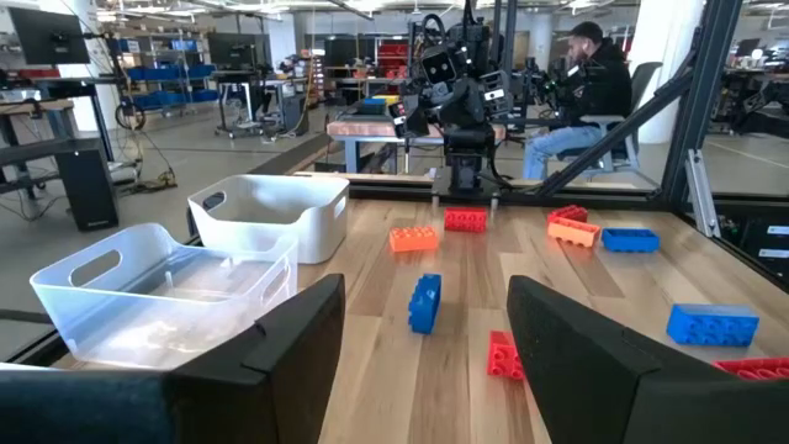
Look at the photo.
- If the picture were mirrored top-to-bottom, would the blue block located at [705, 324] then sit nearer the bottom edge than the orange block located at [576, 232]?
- no
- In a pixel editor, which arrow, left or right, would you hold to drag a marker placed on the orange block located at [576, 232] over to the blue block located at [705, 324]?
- right
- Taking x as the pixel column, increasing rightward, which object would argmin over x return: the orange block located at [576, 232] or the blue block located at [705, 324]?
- the orange block
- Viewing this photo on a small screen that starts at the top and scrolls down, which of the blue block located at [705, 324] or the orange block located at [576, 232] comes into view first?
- the orange block
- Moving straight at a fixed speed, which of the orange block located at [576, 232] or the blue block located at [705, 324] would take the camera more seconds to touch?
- the orange block
